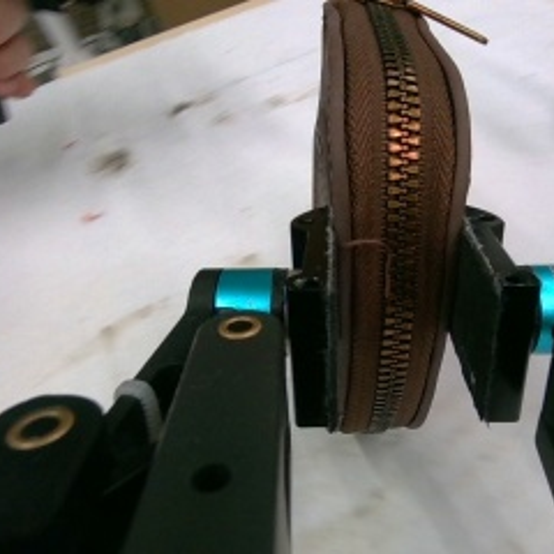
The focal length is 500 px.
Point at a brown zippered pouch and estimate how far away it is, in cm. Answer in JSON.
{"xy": [391, 123], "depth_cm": 9.2}
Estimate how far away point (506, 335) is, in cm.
8.6
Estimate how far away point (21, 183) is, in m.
0.321
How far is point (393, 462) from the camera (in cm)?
16.1
